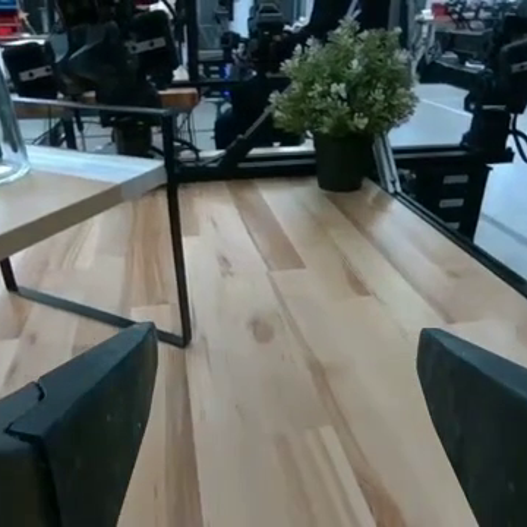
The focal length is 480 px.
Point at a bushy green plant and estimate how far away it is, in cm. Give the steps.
Location: (350, 95)
Opposite edges: (291, 80), (412, 74)
Size in pixels = √((412 − 291)² + (80 − 74)²) = 121 px
Physical size ≈ 15.7 cm
Distance from the camera = focal length × physical size / size in pixels = 480 × 15.7 / 121 = 62.3 cm
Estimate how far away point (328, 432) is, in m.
0.304
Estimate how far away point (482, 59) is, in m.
0.789
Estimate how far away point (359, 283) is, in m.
0.469
